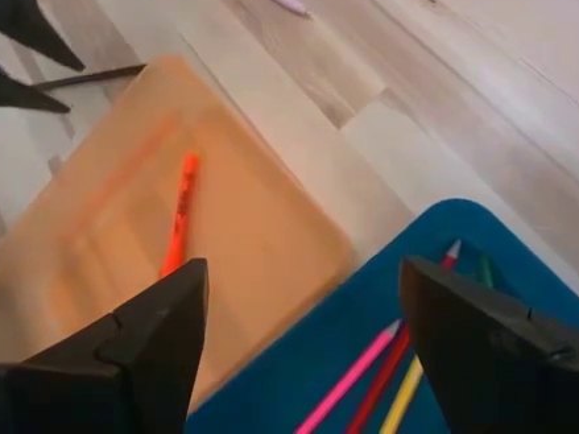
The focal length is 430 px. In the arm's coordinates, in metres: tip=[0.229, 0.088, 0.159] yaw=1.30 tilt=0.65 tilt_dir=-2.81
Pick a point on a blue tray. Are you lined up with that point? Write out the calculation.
Blue tray: pixel (265, 401)
Where the gripper would land if lowered vertically: (376, 271)
Offset right in the picture ≈ -0.084 m
Offset up in the picture ≈ -0.086 m
Picture right, in the arm's axes = (cos(yaw), sin(yaw)) = (cos(1.30), sin(1.30)) = (0.267, 0.964)
Picture up, in the arm's axes = (-sin(yaw), cos(yaw)) = (-0.964, 0.267)
Move = offset right * picture right + offset up * picture up = -0.084 * (0.267, 0.964) + (-0.086) * (-0.964, 0.267) = (0.060, -0.104) m
Goal = tip + move = (0.229, 0.088) + (0.060, -0.104) = (0.289, -0.016) m
Distance to move = sqrt(0.060^2 + (-0.104)^2) = 0.120 m
Lined up (within 0.02 m)? 0.120 >= 0.02, so no
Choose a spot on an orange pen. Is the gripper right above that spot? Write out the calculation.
Orange pen: pixel (183, 205)
Where the gripper would land if lowered vertically: (376, 271)
Offset right in the picture ≈ -0.152 m
Offset up in the picture ≈ 0.050 m
Picture right, in the arm's axes = (cos(yaw), sin(yaw)) = (cos(1.30), sin(1.30)) = (0.267, 0.964)
Picture up, in the arm's axes = (-sin(yaw), cos(yaw)) = (-0.964, 0.267)
Move = offset right * picture right + offset up * picture up = -0.152 * (0.267, 0.964) + 0.050 * (-0.964, 0.267) = (-0.089, -0.133) m
Goal = tip + move = (0.229, 0.088) + (-0.089, -0.133) = (0.140, -0.045) m
Distance to move = sqrt((-0.089)^2 + (-0.133)^2) = 0.160 m
Lined up (within 0.02 m)? 0.160 >= 0.02, so no
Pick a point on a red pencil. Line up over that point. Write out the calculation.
Red pencil: pixel (371, 399)
Where the gripper would land if lowered vertically: (376, 271)
Offset right in the picture ≈ -0.014 m
Offset up in the picture ≈ -0.076 m
Picture right, in the arm's axes = (cos(yaw), sin(yaw)) = (cos(1.30), sin(1.30)) = (0.267, 0.964)
Picture up, in the arm's axes = (-sin(yaw), cos(yaw)) = (-0.964, 0.267)
Move = offset right * picture right + offset up * picture up = -0.014 * (0.267, 0.964) + (-0.076) * (-0.964, 0.267) = (0.070, -0.034) m
Goal = tip + move = (0.229, 0.088) + (0.070, -0.034) = (0.299, 0.054) m
Distance to move = sqrt(0.070^2 + (-0.034)^2) = 0.078 m
Lined up already (within 0.02 m)? 0.078 >= 0.02, so no
